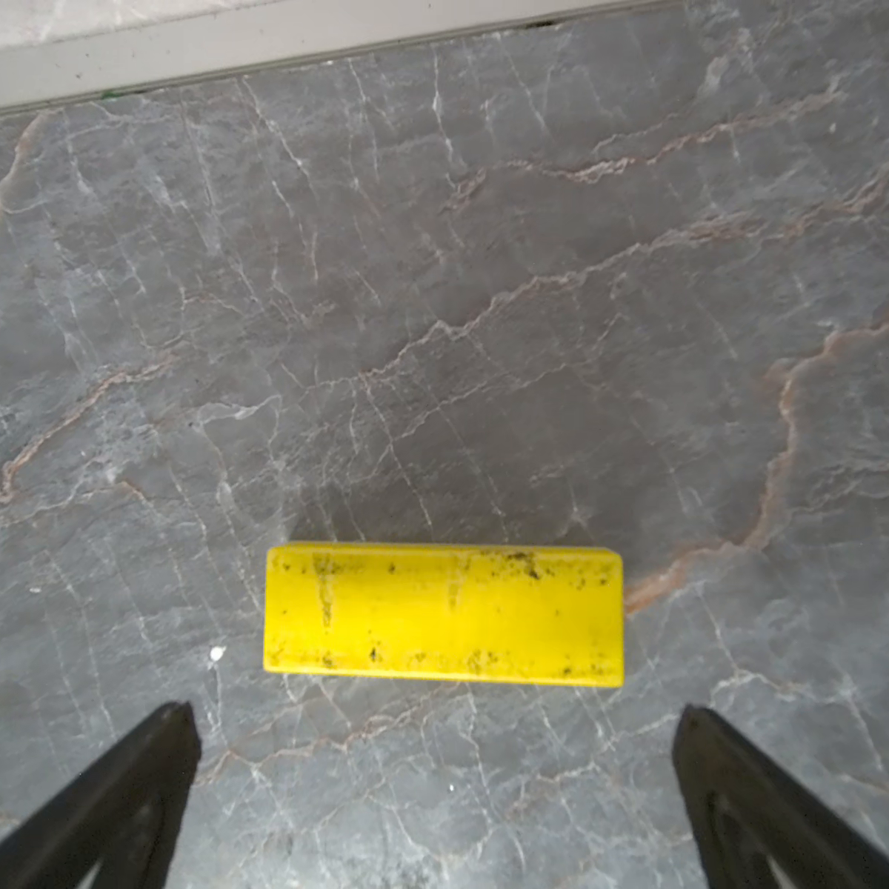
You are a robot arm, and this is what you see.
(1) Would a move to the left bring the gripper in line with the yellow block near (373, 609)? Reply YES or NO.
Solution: YES
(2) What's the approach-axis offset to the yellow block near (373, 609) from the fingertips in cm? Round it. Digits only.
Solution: 3
